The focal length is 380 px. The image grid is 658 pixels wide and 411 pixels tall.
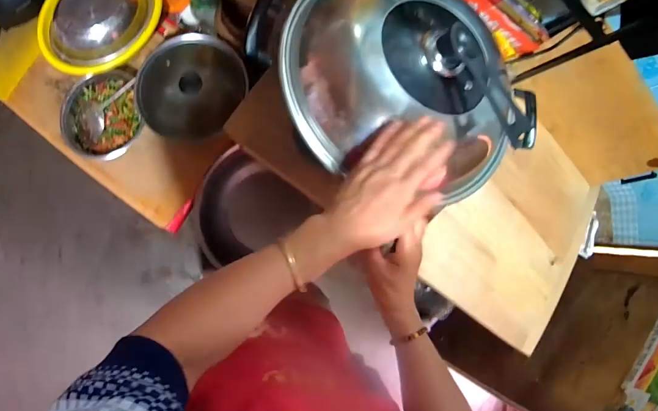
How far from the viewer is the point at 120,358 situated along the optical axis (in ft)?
0.823

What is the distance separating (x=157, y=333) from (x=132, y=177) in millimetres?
574

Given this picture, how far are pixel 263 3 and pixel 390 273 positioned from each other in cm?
37.3

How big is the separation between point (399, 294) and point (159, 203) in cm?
59.4

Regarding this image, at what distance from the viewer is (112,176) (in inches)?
29.31

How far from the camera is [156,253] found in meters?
1.259

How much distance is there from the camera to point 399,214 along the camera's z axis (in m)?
0.382

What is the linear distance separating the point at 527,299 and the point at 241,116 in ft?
2.533

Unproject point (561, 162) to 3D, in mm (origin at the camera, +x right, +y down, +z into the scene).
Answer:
(628, -109, 867)

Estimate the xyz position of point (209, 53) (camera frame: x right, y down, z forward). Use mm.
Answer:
(-262, -343, 768)

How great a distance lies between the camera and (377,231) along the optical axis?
377mm

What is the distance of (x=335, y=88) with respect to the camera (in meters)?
0.451

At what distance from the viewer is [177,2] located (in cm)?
79.6

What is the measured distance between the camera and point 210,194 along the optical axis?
90.5 centimetres

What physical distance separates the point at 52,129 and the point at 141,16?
13.95 inches

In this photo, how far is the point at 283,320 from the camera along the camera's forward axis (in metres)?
0.612

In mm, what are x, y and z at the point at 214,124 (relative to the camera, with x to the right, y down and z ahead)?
(-266, -189, 837)
